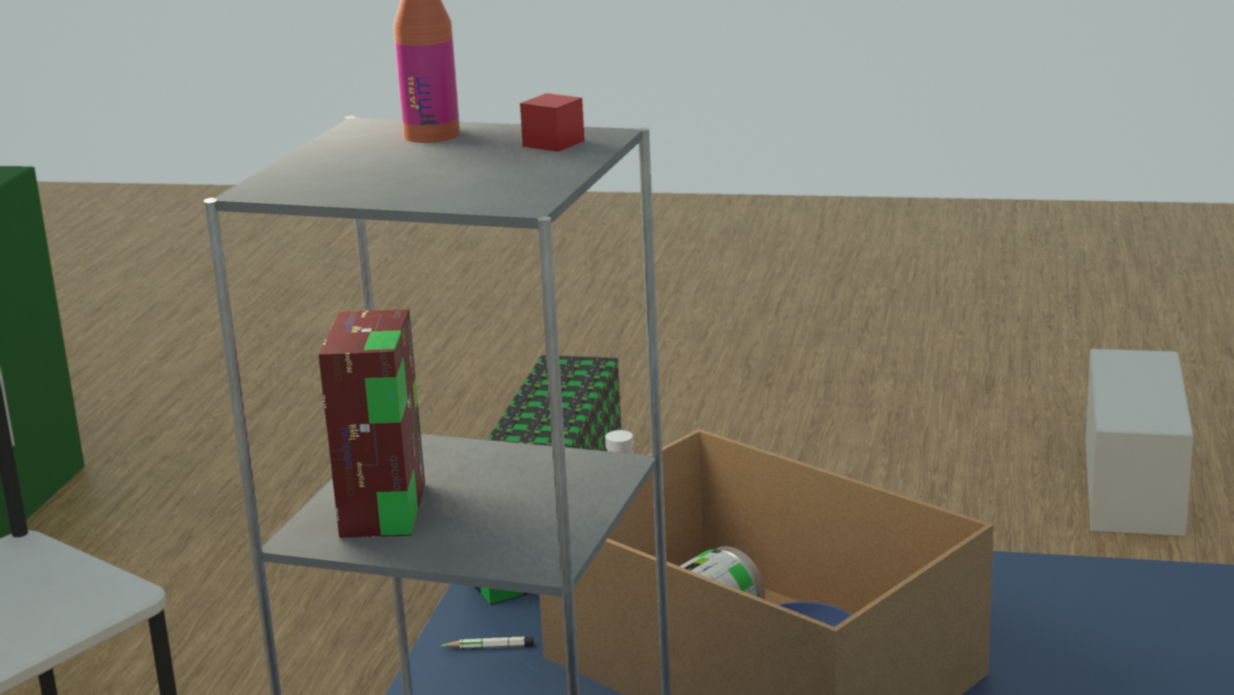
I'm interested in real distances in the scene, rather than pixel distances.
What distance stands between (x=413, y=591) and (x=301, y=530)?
2.45 m

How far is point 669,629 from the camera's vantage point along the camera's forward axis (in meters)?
1.80

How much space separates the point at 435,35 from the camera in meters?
1.51

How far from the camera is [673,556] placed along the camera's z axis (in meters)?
2.07

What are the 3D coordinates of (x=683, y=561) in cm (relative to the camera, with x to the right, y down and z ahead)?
(7.5, 24.1, 208.7)

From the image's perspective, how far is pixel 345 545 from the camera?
1532 millimetres

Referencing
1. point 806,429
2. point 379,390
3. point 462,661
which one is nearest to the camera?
point 379,390

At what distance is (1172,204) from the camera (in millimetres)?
6221

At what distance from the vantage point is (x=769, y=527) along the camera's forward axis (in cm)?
202.5

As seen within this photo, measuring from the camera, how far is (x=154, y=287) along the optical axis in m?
5.90

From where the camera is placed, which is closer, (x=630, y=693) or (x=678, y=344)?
(x=630, y=693)

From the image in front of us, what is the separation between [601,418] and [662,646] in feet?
6.50

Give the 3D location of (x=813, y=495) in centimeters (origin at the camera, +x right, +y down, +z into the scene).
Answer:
(20.9, 15.7, 196.4)

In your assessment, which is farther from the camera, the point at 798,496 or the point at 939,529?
the point at 798,496

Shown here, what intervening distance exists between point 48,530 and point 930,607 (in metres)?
3.04

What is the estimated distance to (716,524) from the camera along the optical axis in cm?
208.1

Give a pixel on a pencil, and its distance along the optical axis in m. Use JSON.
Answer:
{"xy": [491, 643], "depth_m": 1.966}

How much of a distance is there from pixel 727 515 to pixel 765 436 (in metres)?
2.58
